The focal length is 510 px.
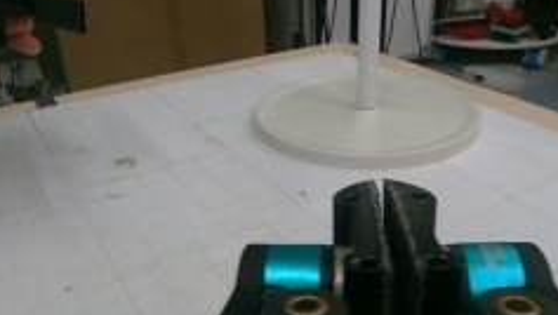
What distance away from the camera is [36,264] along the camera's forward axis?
0.312 meters

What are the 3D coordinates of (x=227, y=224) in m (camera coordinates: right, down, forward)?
(-0.033, 0.044, 0.335)

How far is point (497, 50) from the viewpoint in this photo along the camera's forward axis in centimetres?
288.9

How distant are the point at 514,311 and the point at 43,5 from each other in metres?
0.398

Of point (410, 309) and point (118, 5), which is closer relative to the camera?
point (410, 309)

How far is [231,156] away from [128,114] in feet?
0.517

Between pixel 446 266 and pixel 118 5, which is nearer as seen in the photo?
pixel 446 266

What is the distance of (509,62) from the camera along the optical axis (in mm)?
2844

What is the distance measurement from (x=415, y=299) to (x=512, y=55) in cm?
314.6

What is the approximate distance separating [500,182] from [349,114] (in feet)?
0.513

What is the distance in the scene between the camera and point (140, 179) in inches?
15.77

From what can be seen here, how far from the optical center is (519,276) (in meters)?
0.071

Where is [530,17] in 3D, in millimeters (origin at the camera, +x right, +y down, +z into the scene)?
(1453, -808, 2904)

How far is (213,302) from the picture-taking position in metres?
0.268

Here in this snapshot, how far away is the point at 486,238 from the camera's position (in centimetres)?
30.0

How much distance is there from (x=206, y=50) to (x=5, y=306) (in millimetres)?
1819

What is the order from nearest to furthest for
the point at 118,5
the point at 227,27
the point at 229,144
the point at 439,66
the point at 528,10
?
the point at 229,144
the point at 118,5
the point at 227,27
the point at 439,66
the point at 528,10

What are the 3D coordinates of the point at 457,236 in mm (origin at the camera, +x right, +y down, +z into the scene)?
(111, 49, 305)

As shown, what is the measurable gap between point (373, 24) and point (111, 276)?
295mm

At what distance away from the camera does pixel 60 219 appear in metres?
0.356

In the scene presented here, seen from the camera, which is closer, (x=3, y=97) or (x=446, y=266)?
(x=446, y=266)

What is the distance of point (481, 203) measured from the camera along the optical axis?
338 mm

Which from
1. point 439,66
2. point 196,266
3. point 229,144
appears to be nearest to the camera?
point 196,266
